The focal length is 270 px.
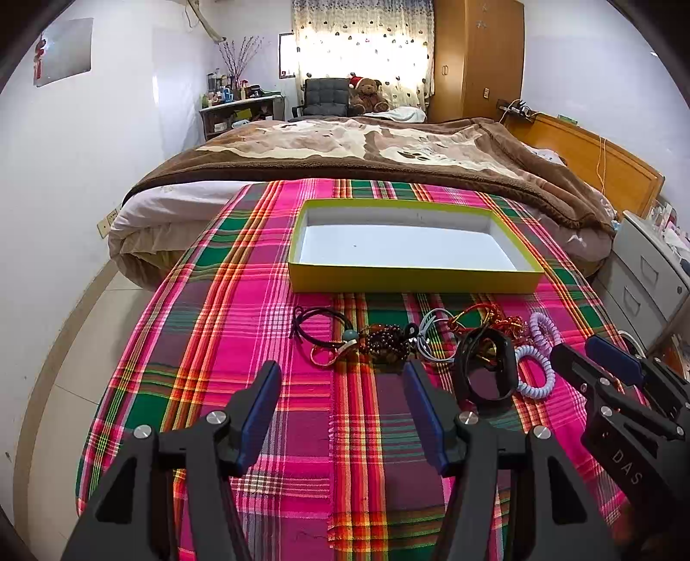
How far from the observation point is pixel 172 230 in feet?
1.899

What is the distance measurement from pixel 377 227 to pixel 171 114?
6.931ft

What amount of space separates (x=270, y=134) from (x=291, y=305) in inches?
46.20

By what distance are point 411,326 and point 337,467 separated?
4.74 inches

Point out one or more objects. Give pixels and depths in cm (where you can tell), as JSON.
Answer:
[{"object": "brown blanket", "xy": [367, 147]}, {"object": "dark bead bracelet", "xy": [386, 341]}, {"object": "black bangle", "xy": [509, 367]}, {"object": "shallow yellow-green box", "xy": [410, 283], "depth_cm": 24.3}, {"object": "plaid-covered table", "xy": [242, 302], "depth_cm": 24.2}]

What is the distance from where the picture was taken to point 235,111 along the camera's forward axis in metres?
1.940

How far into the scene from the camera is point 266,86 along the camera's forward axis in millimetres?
1954

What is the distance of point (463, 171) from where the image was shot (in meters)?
0.732

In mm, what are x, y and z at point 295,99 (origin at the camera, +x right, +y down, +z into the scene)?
(-451, -1978, 2084)

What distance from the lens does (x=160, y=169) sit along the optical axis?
0.628 metres

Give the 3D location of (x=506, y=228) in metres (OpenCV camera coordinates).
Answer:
(0.229, -0.095, 0.308)

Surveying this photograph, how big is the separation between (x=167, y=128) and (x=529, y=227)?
2209mm

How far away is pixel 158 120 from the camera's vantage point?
1.217 m

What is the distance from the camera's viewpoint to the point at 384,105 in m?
1.974

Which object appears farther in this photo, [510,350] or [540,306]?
[540,306]

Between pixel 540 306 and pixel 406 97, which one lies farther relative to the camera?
pixel 406 97

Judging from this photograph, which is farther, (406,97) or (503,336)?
(406,97)

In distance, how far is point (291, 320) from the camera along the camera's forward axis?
0.222 meters
